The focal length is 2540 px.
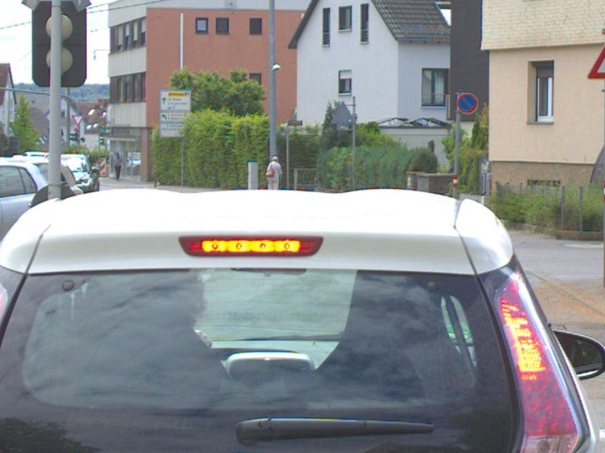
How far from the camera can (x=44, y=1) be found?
2974 cm

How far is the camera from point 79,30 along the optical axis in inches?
1168

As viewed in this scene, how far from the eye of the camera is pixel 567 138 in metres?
56.0

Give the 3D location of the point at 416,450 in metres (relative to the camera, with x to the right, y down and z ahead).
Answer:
(0.22, 0.44, 4.98)

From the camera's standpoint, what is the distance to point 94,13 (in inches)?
1184

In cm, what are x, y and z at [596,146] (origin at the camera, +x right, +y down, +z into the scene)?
(634, -172, 5481)

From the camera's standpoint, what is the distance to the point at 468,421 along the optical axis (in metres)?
5.02

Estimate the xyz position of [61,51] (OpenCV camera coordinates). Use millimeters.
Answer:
(-2832, -2053, 30029)

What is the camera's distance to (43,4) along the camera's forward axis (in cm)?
2977

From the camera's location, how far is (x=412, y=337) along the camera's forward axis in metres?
5.14

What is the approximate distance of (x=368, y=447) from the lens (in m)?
4.97

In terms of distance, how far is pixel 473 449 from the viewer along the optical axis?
4974 mm
